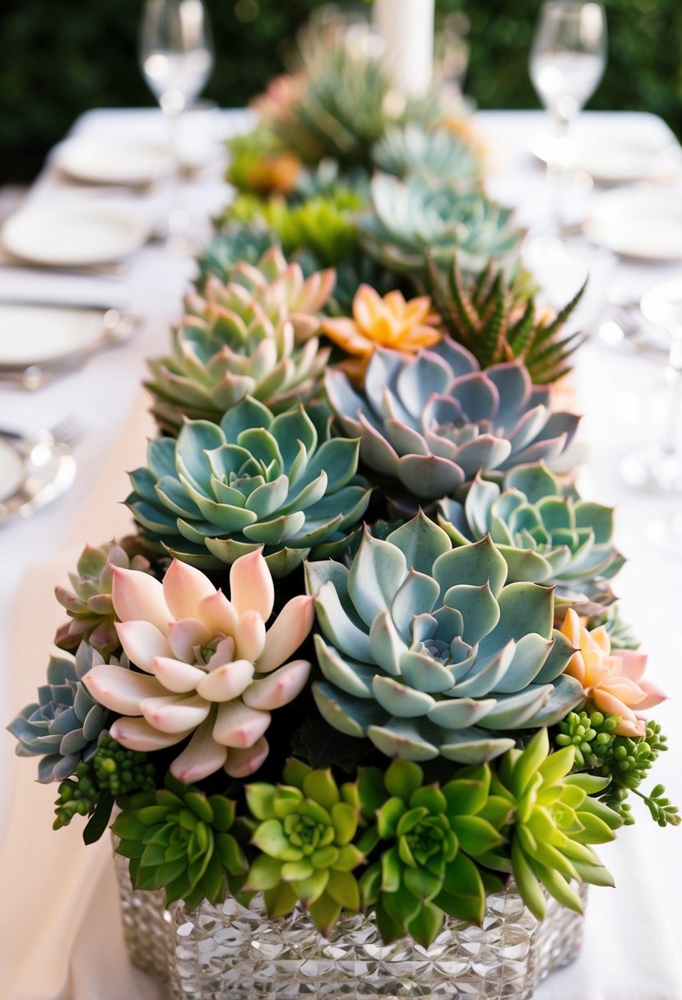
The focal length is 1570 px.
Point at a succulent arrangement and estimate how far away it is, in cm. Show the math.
Location: (352, 560)
Edge pixels: (324, 931), (359, 63)
Size in pixels = sqrt((359 - 324)**2 + (931 - 63)**2) = 869 px
True size ~ 51.5 cm
Depth = focal length * true size / size in pixels = 1570 * 51.5 / 869 = 93.0 cm
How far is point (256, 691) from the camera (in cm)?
86.8
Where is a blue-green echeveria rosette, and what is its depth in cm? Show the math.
Location: (436, 647)
Edge pixels: (308, 591), (574, 705)
Size in pixels = sqrt((574 - 308)**2 + (705 - 591)**2) = 289 px
True size ~ 16.2 cm
Depth = focal length * true size / size in pixels = 1570 * 16.2 / 289 = 88.0 cm
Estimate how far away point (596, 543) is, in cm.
102.7
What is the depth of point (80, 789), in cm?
87.7
